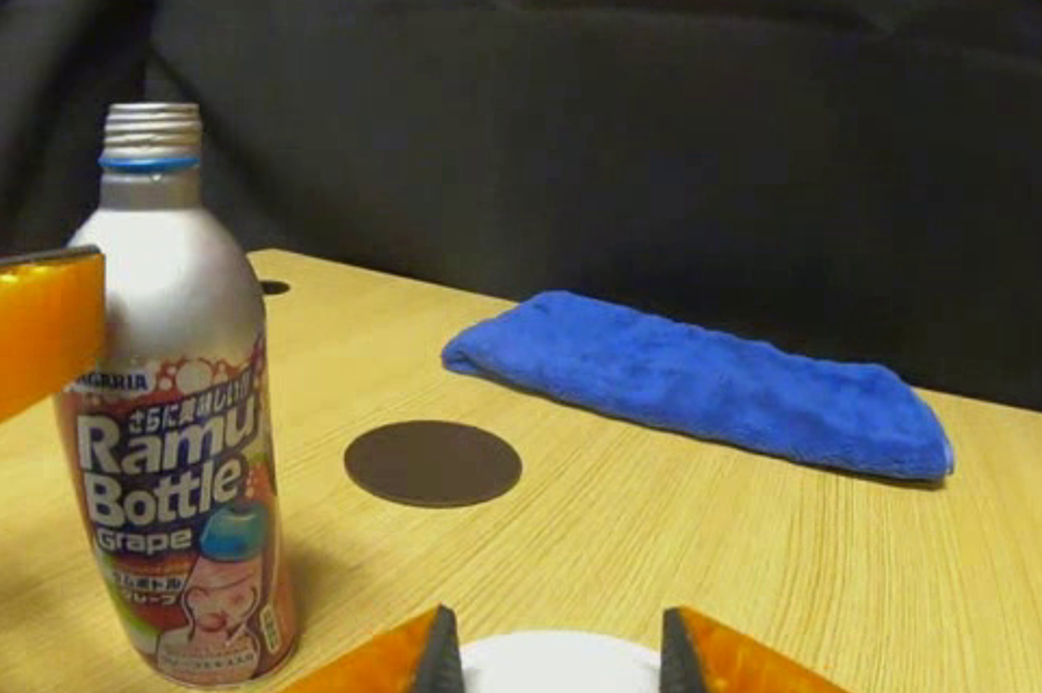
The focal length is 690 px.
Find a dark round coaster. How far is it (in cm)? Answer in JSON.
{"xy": [425, 460], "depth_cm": 38.4}
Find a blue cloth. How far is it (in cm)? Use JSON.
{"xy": [685, 377], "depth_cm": 49.1}
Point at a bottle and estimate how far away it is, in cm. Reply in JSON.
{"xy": [165, 432], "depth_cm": 15.9}
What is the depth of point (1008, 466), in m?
0.406
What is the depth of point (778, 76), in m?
0.490
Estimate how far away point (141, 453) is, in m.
0.157
